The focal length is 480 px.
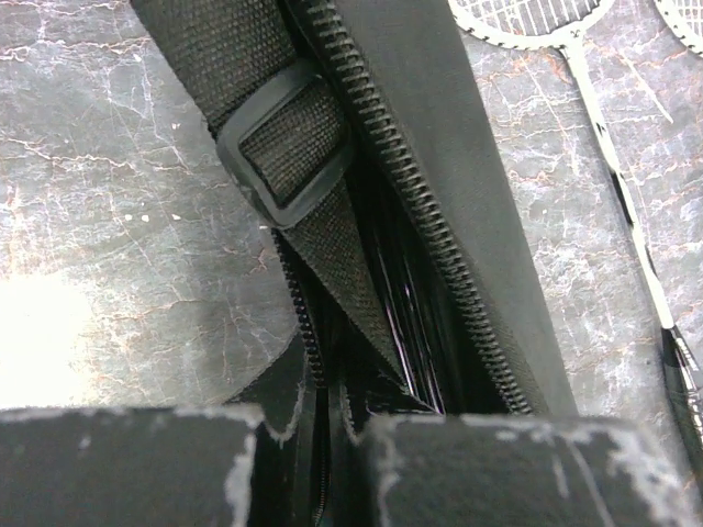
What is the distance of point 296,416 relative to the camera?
0.241ft

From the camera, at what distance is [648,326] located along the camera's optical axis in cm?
34.9

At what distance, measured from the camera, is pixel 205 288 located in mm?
225

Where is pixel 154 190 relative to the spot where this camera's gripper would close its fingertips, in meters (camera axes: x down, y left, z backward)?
(-0.053, 0.082, -0.065)

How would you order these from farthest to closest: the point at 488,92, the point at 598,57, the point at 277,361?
the point at 598,57, the point at 488,92, the point at 277,361

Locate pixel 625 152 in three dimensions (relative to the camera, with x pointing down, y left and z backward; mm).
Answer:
(-77, -189, -334)

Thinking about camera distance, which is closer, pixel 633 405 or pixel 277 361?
pixel 277 361

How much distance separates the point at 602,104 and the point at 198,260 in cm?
28.2

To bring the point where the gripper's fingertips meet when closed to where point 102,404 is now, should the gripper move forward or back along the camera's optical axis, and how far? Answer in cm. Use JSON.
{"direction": "forward", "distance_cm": 6.1}

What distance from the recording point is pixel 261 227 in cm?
23.5

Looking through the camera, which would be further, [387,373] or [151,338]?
[151,338]

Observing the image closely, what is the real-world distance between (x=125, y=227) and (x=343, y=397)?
166 mm

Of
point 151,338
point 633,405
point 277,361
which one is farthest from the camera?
point 633,405

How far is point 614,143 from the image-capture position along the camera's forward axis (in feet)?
1.081

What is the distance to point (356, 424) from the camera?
71mm

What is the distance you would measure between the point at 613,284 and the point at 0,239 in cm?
35.8

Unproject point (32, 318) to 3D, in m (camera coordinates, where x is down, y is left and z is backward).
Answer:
(0.024, 0.136, -0.196)

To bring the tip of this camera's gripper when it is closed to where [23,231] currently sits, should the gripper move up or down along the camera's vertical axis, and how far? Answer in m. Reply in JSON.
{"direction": "up", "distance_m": 0.033}

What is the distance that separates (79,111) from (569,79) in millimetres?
287

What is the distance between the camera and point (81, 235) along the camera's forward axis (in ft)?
0.664

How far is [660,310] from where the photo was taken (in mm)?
335

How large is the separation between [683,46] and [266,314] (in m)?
0.358

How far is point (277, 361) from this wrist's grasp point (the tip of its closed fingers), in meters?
0.048

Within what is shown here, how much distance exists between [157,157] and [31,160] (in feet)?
0.167

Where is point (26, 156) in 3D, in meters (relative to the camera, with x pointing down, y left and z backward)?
(-0.045, 0.137, -0.193)

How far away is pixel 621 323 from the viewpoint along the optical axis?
0.338 meters

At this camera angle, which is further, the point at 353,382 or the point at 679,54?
the point at 679,54
